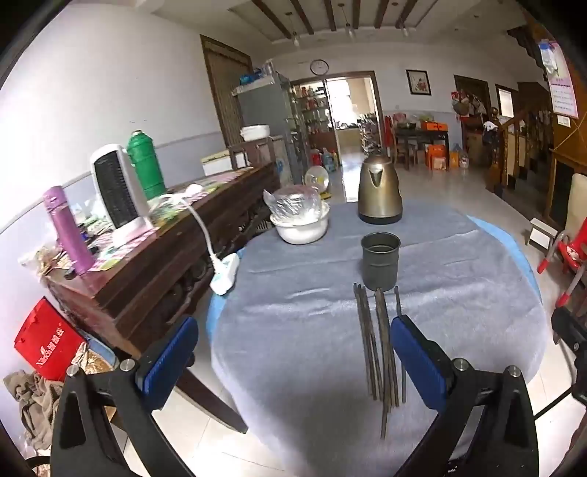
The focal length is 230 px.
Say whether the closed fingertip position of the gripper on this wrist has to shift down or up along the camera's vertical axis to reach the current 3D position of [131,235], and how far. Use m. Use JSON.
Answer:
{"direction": "up", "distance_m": 0.071}

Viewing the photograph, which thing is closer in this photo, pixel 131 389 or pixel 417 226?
pixel 131 389

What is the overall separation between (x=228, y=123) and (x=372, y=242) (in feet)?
8.969

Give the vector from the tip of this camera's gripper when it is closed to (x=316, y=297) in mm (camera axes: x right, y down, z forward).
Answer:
(49, 58, 327)

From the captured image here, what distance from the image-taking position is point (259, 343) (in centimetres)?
37.4

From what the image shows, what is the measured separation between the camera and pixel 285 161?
8.918ft

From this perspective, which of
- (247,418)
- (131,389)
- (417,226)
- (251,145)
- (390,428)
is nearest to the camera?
(131,389)

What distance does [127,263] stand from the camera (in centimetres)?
32.0

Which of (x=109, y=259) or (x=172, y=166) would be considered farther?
(x=172, y=166)

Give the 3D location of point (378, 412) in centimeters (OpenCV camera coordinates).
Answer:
(11.6, 21.8, 23.2)

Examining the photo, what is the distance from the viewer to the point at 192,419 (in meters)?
0.699

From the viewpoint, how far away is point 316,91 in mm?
3748

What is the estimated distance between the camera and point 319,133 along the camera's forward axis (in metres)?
4.213

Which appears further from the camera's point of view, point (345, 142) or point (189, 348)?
point (345, 142)

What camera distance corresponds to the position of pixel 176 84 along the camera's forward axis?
4.786ft

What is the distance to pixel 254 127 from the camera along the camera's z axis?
2116mm

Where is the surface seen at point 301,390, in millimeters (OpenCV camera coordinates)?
(12, 204, 288)

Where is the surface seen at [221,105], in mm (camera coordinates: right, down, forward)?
(-878, -1785, 2224)

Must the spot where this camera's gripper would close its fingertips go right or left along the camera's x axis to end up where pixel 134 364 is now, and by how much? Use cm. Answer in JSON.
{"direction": "left", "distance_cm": 6.1}

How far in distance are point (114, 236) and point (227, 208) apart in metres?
0.365

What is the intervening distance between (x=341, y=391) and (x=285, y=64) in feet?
16.873

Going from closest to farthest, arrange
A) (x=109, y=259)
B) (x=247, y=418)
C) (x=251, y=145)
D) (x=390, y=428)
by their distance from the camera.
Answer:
(x=390, y=428), (x=247, y=418), (x=109, y=259), (x=251, y=145)

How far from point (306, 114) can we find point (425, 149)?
2.502 metres

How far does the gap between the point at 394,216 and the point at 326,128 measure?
430.9 cm

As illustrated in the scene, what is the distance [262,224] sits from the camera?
3.002 ft

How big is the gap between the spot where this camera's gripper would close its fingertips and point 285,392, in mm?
234

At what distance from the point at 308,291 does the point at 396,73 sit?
16.120ft
